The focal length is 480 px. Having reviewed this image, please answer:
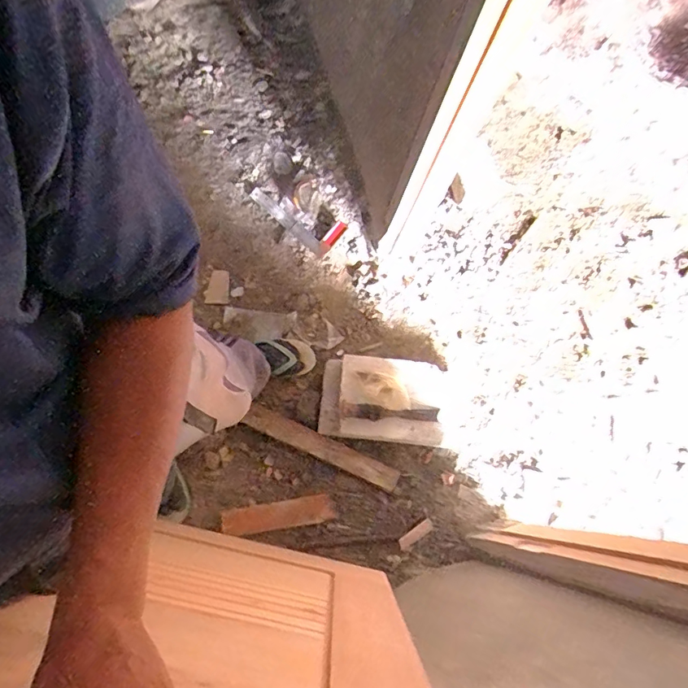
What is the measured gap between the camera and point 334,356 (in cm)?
131.4

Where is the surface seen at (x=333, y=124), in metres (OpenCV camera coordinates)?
(-0.031, -0.666, 1.447)

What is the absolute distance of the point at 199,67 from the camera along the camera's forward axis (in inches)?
59.78

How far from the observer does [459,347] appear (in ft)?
4.477

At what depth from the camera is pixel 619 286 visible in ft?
4.637

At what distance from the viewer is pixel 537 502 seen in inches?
48.48

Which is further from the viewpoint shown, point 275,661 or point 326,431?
point 326,431

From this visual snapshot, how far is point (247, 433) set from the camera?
1.281 m

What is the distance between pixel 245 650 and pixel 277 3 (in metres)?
1.784

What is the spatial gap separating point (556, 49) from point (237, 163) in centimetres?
99.6

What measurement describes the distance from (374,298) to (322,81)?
27.37 inches

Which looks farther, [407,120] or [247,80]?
[247,80]

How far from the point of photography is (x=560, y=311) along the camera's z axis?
1407 millimetres

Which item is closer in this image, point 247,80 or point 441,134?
point 441,134

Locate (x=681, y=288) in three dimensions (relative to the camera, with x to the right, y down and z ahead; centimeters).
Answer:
(101.6, -16.7, 143.6)

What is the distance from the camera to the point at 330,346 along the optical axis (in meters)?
1.363

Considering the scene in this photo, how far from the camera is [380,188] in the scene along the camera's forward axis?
1.327 meters

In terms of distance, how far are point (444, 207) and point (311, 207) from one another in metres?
0.413

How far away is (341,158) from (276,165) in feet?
0.643

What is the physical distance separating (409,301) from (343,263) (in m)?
0.224

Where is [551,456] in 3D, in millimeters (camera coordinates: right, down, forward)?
(557, 302, 1281)

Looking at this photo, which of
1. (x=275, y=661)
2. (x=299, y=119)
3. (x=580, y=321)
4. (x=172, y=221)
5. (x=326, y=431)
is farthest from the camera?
(x=299, y=119)

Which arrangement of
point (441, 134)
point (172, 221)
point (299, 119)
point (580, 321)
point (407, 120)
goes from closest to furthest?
point (172, 221) → point (441, 134) → point (407, 120) → point (580, 321) → point (299, 119)
